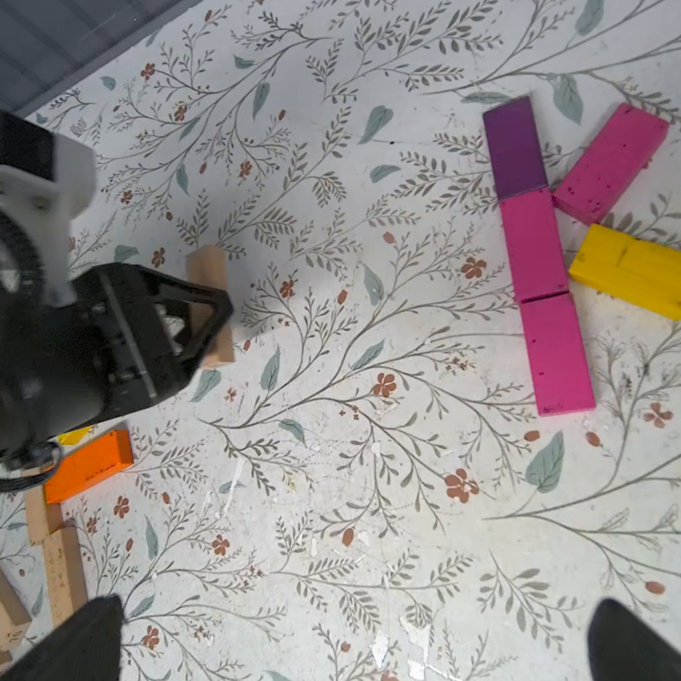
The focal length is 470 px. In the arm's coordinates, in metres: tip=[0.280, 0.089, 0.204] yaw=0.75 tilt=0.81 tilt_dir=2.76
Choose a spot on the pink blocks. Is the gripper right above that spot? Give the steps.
Pink blocks: at (537, 243)
Where the gripper would land: (499, 537)
Gap right in the picture: about 0.032 m
Gap up in the picture: about 0.155 m
Picture right, in the arm's axes = (cos(yaw), sin(yaw)) = (cos(0.75), sin(0.75)) = (0.732, 0.682)
Picture up, in the arm's axes = (-sin(yaw), cos(yaw)) = (-0.682, 0.732)
Move = gap right * picture right + gap up * picture up = 0.032 * (0.732, 0.682) + 0.155 * (-0.682, 0.732) = (-0.082, 0.135) m
Goal = tip + move = (0.280, 0.089) + (-0.082, 0.135) = (0.198, 0.224) m
Length of the move = sqrt((-0.082)^2 + 0.135^2) = 0.158 m
Lined up (within 0.02 m)? 0.158 >= 0.02, so no
